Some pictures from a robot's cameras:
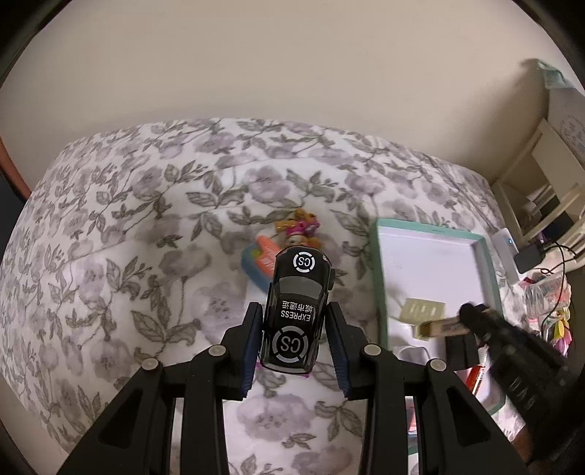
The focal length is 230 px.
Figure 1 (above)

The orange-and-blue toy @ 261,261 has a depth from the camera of 21.3 cm.
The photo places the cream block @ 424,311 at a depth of 20.5 cm.
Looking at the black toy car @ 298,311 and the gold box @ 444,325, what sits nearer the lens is the black toy car.
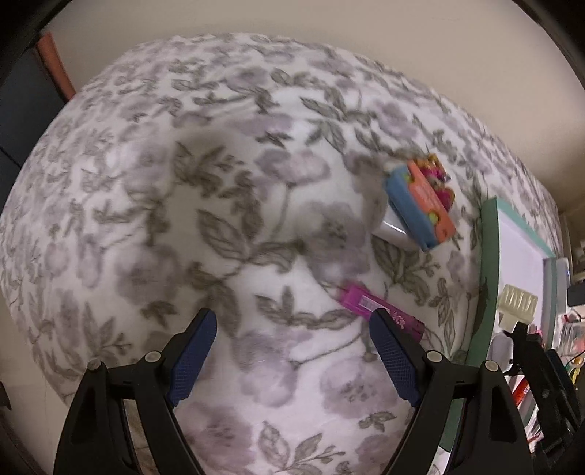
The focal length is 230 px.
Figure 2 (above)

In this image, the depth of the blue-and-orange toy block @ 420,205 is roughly 14.7 cm.
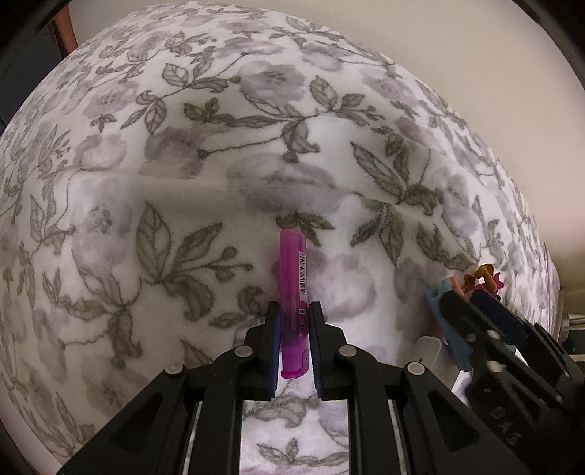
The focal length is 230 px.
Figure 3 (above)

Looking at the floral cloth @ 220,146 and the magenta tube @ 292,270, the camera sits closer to the magenta tube.
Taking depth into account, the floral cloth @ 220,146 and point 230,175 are 2.6 cm apart.
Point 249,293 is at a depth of 12.7 cm.
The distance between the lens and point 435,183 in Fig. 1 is 36.8 cm.
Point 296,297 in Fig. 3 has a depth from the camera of 11.3 cm.
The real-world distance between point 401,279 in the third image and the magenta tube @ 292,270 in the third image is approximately 8.4 cm.
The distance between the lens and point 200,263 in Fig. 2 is 17.1 cm.
